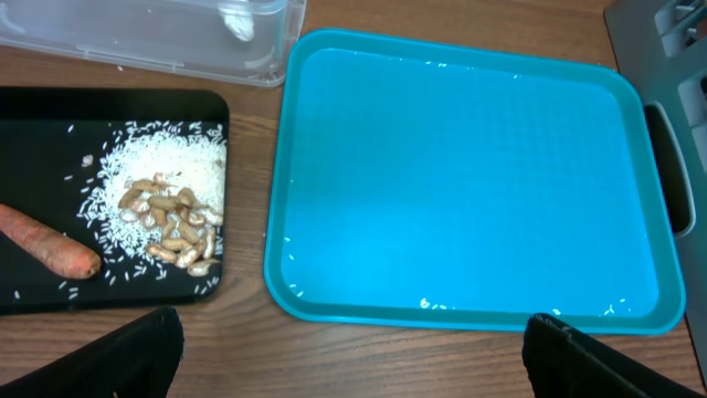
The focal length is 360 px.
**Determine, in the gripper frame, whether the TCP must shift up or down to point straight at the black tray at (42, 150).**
down

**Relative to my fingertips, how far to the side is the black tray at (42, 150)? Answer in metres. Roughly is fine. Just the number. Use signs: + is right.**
-0.28

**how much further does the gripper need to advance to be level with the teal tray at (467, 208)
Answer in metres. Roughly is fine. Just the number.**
0.25

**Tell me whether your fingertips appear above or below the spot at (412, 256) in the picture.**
below

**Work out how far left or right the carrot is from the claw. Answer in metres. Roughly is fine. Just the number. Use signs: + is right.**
-0.23

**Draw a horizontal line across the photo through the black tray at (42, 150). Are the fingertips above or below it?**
below

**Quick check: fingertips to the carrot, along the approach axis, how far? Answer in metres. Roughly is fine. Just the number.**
0.16

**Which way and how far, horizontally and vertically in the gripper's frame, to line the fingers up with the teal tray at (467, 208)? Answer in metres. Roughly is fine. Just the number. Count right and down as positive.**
0.11, 0.10

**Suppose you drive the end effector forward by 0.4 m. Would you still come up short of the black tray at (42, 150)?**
no

